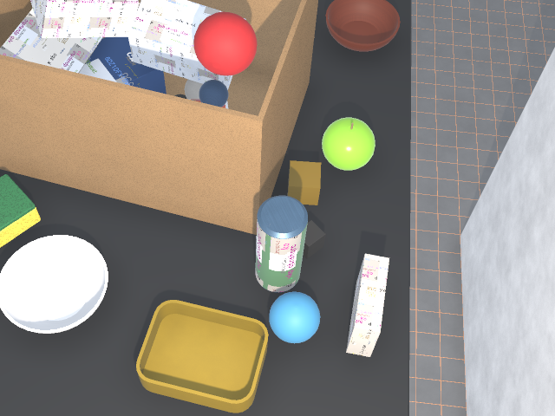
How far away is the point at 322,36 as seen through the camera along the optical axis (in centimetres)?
108.5

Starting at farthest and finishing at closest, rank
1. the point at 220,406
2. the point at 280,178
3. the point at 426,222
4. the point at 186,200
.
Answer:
1. the point at 426,222
2. the point at 280,178
3. the point at 186,200
4. the point at 220,406

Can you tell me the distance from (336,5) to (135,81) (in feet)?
1.09

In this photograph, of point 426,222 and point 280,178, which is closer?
point 280,178

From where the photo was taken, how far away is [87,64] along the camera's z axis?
0.95m

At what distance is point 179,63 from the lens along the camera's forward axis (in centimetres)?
89.3

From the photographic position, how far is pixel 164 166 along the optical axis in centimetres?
82.7

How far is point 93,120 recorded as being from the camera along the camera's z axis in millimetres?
788

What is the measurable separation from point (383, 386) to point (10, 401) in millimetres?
401

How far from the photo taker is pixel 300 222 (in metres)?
0.75

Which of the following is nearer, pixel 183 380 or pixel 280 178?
pixel 183 380

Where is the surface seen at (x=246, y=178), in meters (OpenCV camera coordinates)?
(-0.034, -0.032, 0.803)

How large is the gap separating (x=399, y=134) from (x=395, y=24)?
0.18 m

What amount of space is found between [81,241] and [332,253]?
0.30m

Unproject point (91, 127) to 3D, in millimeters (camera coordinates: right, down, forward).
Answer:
(-204, -88, 801)

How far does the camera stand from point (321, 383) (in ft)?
2.63

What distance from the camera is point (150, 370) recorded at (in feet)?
2.62
